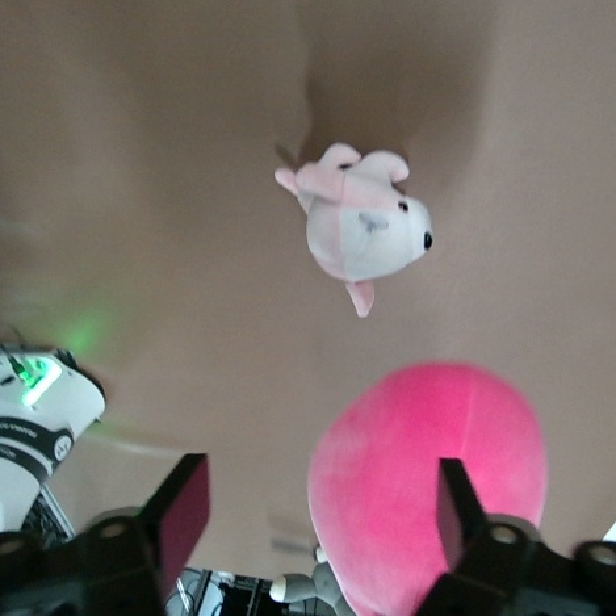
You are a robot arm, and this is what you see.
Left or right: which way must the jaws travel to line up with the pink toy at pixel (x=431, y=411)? Right
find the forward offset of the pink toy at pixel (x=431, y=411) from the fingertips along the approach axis 5.9 cm
